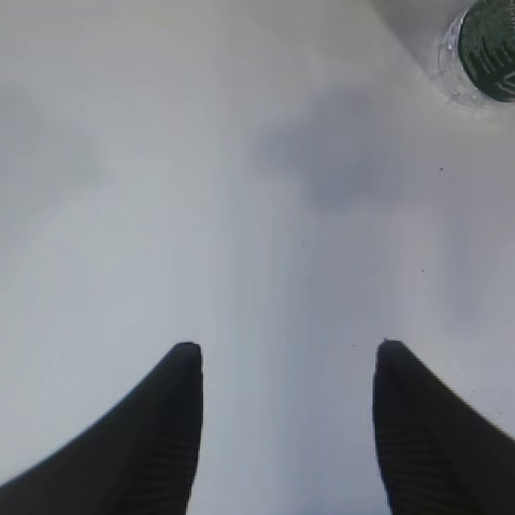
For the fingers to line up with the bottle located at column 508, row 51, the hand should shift 10.3 cm to the right.
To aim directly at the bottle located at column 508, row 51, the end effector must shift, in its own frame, up.
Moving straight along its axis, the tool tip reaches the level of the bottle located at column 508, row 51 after 16.4 cm.
